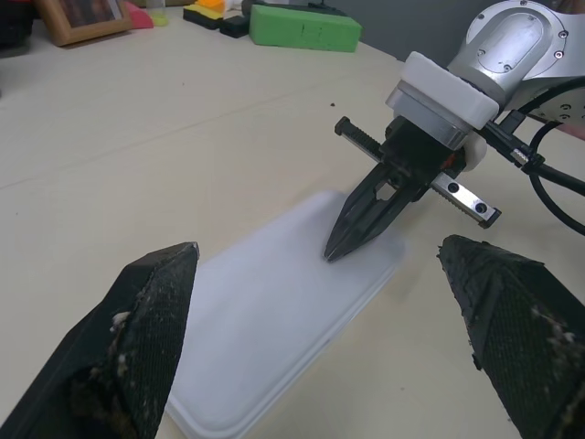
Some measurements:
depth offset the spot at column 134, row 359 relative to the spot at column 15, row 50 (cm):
-38.1
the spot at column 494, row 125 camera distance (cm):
21.5
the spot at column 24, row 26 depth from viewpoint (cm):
43.2
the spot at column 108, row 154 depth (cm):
32.9
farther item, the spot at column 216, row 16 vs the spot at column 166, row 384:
spot at column 216, row 16
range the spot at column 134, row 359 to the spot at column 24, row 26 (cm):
54.3
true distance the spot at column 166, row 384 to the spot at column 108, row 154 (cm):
30.6
